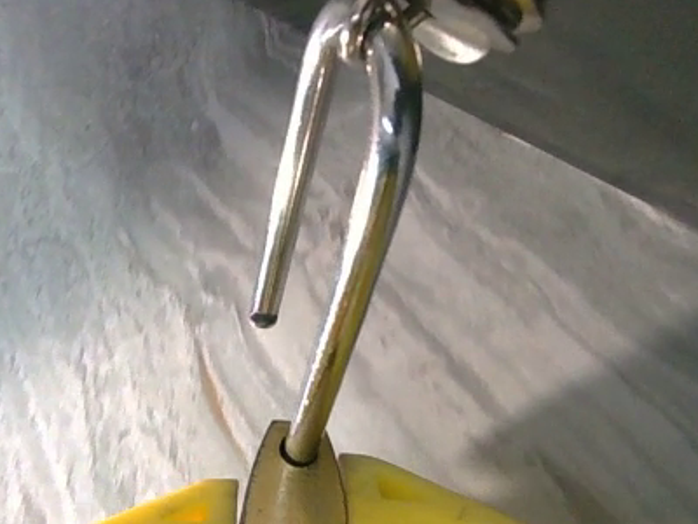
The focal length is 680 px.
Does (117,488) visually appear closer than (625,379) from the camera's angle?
No

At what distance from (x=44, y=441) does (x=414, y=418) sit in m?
0.091

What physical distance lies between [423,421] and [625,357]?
0.102ft

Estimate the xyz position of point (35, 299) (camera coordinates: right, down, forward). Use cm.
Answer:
(-7.8, 0.9, 16.3)

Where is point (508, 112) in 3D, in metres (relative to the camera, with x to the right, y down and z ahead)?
(0.023, -0.022, 0.101)

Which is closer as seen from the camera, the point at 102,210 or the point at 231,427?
the point at 231,427

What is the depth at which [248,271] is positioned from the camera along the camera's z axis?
0.433 feet

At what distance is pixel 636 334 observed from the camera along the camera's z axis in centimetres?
9.8

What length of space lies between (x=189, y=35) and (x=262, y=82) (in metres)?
0.029

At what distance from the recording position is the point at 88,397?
0.481 feet

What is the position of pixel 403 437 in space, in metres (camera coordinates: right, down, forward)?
(0.008, 0.028, 0.110)

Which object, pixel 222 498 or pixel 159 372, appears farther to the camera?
pixel 159 372

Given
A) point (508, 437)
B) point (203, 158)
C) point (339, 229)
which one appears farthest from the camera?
point (203, 158)

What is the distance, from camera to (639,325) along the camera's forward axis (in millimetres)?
98

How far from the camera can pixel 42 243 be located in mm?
166

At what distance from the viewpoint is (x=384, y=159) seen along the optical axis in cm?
6.4

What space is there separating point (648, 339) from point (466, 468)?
31 millimetres

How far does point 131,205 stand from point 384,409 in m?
0.078

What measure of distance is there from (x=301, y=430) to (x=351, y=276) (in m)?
0.024

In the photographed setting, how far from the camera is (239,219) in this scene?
13.6 centimetres

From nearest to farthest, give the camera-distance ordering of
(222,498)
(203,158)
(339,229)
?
(222,498) → (339,229) → (203,158)

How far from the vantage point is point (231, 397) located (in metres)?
0.128

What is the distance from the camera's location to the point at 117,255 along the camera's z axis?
0.151m
